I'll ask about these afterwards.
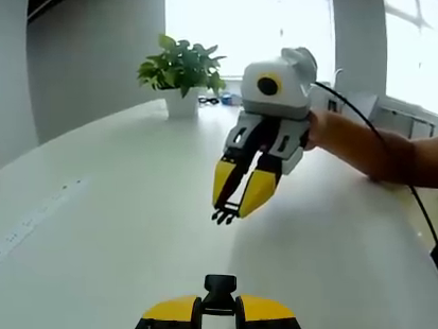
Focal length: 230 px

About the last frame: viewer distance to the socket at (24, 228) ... 249 mm
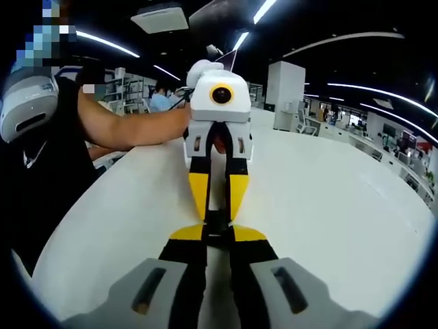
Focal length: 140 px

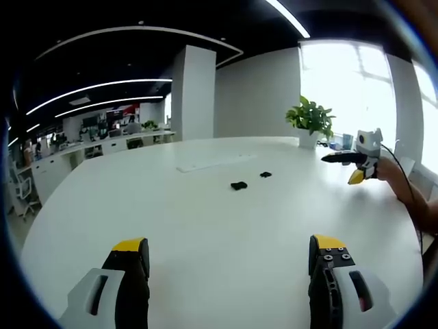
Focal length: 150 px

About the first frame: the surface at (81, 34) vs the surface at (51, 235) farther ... The surface at (81, 34)
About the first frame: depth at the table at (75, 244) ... 229 mm
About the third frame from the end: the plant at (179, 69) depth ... 814 mm
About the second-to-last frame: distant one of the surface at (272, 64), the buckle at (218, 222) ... The surface at (272, 64)
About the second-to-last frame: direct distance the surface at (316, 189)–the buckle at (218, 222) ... 184 mm
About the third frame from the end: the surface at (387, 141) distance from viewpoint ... 317 mm
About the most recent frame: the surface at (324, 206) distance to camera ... 215 mm
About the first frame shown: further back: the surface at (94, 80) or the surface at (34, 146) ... The surface at (94, 80)
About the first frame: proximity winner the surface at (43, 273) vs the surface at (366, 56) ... The surface at (43, 273)
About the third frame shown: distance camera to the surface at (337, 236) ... 141 mm
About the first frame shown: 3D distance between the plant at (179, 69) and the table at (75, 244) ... 749 mm
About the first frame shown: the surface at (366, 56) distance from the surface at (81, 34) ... 3321 mm
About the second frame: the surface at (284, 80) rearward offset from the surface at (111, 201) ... 3598 mm
